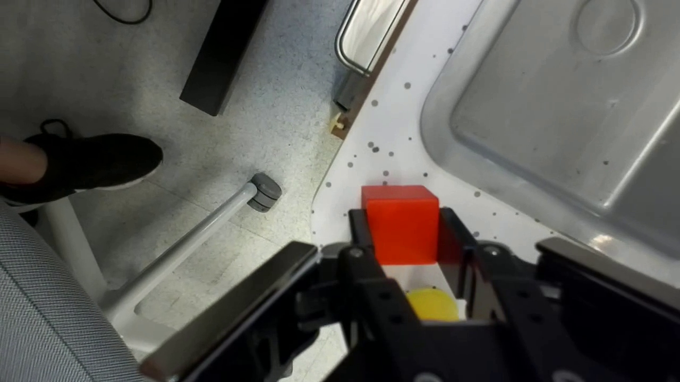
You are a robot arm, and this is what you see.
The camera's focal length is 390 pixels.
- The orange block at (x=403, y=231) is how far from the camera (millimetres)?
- 165 millimetres
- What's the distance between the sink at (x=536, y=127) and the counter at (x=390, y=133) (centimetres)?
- 13.1 centimetres
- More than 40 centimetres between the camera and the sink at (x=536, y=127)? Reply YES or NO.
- NO
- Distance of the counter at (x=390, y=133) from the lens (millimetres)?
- 192 millimetres
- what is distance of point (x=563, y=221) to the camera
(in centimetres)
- 20.1 centimetres
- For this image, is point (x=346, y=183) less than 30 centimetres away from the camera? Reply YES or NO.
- YES
